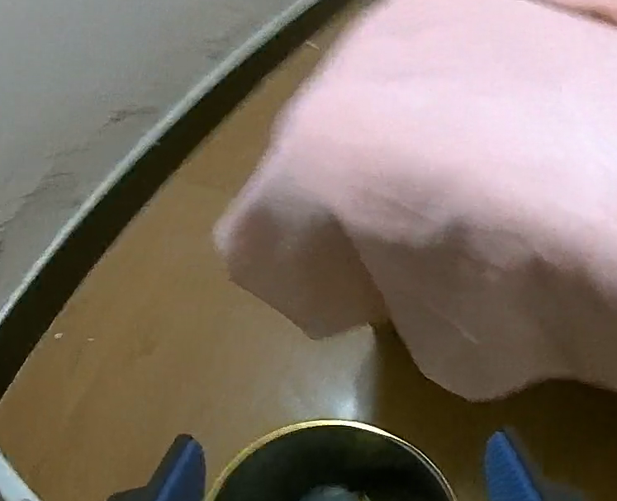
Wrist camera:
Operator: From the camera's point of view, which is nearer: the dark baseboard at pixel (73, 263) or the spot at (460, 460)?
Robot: spot at (460, 460)
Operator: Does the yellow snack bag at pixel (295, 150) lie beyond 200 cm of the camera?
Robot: not in the image
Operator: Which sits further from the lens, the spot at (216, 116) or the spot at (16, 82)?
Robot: spot at (216, 116)
